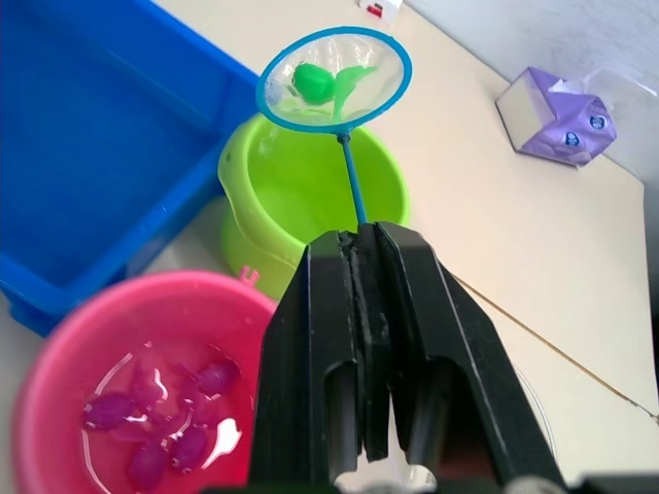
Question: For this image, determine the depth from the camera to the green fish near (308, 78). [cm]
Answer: 19.2 centimeters

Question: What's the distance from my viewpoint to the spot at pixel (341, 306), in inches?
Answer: 2.5 inches

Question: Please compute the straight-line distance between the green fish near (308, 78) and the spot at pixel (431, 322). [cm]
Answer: 16.0 centimeters

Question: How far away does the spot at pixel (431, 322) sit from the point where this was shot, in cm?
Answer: 6.1 centimeters

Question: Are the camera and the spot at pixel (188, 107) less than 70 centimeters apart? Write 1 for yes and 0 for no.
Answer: 1

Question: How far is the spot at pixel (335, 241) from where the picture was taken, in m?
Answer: 0.080 meters

